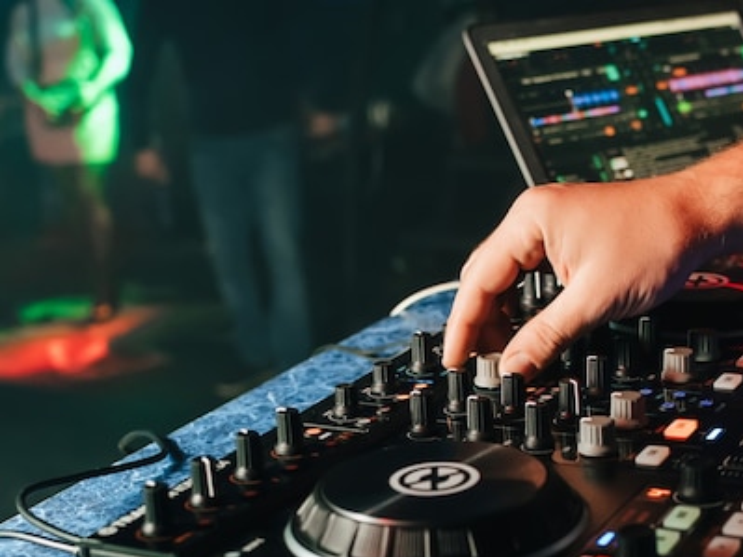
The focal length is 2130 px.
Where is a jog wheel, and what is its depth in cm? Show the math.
Location: (434, 516)
Opposite edges: (285, 531), (583, 505)
Size in the image = √((583 − 285)² + (531 − 505)²) = 299 px
Actual size ≈ 13.9 cm
Distance = focal length × actual size / size in the image = 2130 × 13.9 / 299 = 99.0 cm
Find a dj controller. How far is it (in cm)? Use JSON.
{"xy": [574, 507], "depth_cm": 102.1}
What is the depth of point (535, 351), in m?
1.216
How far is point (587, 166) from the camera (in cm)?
168.6
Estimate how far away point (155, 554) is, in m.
0.999
